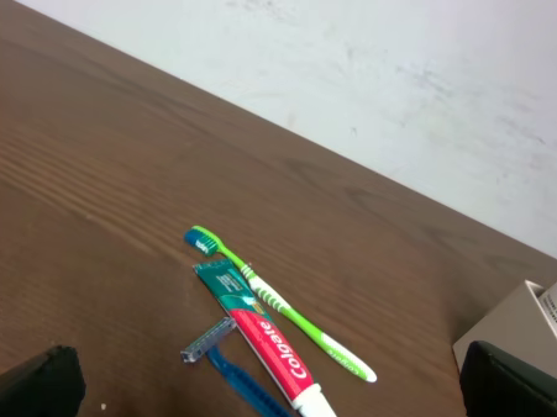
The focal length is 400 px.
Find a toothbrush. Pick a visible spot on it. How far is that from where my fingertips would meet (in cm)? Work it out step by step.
Where the fingertips would meet: at (258, 365), depth ≈ 9.5 cm
Toothbrush: at (200, 236), depth ≈ 33.3 cm
Forward = object depth − fingertip depth = 33.3 − 9.5 = 23.8 cm
Right of the fingertips ≈ -5.1 cm
Down from the fingertips ≈ -2.3 cm
Total distance = √(forward² + right² + down²) = √(23.8² + (-5.1)² + (-2.3)²) = 24.4 cm
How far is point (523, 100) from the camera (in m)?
0.504
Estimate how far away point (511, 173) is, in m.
0.557
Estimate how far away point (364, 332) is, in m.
0.334
